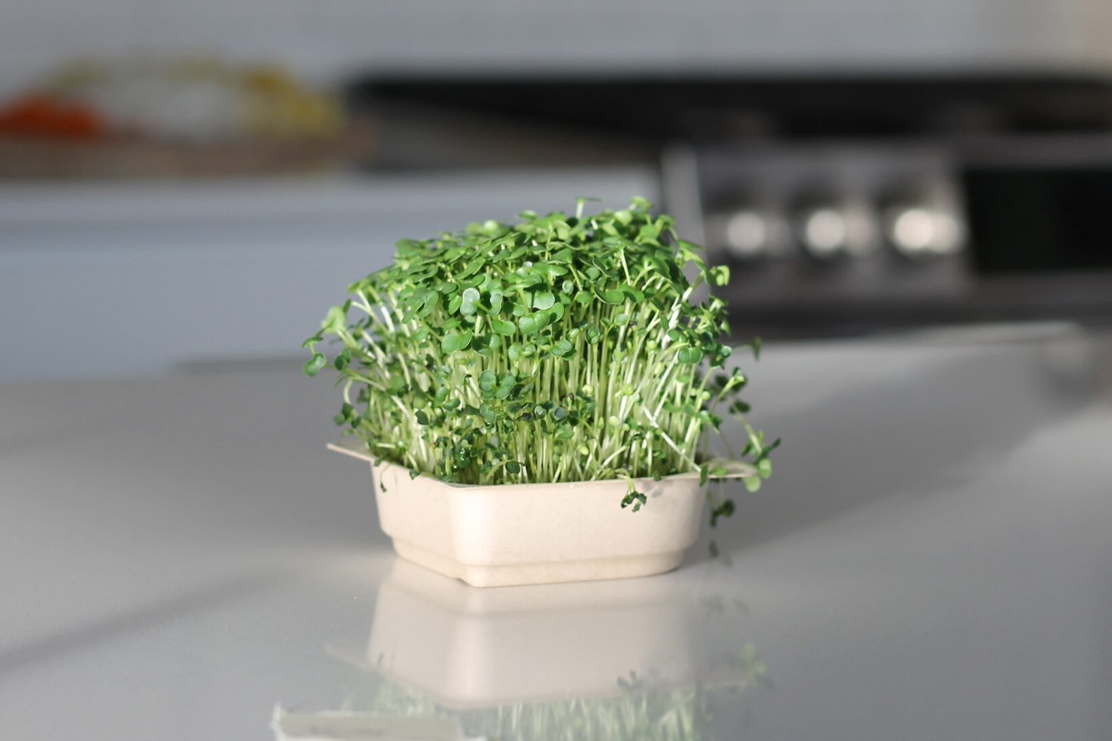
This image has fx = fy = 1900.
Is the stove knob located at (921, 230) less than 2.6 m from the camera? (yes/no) yes
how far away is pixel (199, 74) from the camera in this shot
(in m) about 1.29 m
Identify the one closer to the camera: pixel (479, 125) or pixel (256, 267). pixel (256, 267)
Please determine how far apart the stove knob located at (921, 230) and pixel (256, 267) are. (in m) about 0.43 m
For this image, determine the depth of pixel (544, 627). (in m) about 0.33 m
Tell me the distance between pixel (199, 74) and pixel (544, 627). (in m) about 1.02 m
